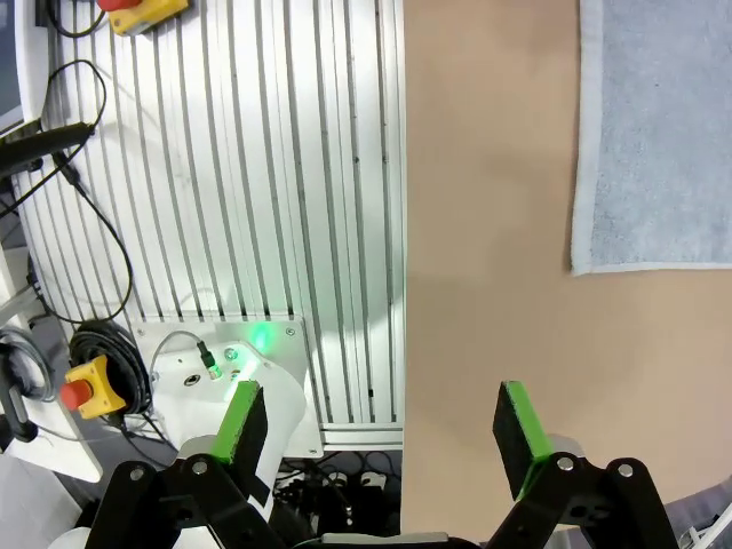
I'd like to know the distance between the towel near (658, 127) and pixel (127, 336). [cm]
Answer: 65.8 cm
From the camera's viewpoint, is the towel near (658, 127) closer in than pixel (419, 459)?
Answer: Yes
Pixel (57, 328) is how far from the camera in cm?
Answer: 52.0 cm
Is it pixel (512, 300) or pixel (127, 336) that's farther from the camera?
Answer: Pixel (127, 336)
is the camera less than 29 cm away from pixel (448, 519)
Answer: No
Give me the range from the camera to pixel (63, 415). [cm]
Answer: 54.0 cm
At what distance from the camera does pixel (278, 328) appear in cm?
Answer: 48.7 cm
